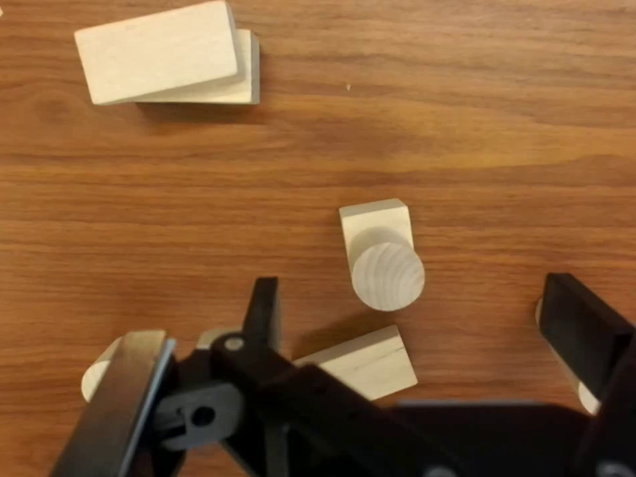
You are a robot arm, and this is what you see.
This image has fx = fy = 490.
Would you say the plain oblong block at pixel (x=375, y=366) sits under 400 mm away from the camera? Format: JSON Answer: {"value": true}
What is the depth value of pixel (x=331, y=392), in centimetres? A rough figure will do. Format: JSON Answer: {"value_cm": 9}
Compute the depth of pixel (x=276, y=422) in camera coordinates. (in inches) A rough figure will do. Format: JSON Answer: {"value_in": 4}
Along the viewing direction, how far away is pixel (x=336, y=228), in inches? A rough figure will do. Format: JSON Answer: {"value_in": 10}
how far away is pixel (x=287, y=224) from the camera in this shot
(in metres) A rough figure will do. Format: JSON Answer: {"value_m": 0.25}
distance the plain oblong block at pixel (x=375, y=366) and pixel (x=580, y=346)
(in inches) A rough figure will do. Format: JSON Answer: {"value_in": 5}
